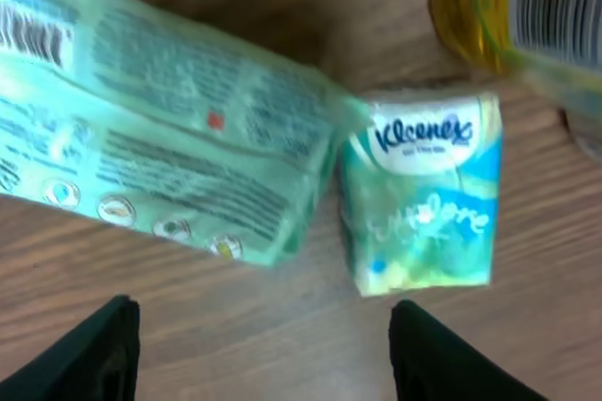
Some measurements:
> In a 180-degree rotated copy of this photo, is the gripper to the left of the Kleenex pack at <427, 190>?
no
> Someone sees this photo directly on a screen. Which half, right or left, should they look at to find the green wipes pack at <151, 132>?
left
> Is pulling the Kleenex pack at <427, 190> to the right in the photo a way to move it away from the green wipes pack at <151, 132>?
yes
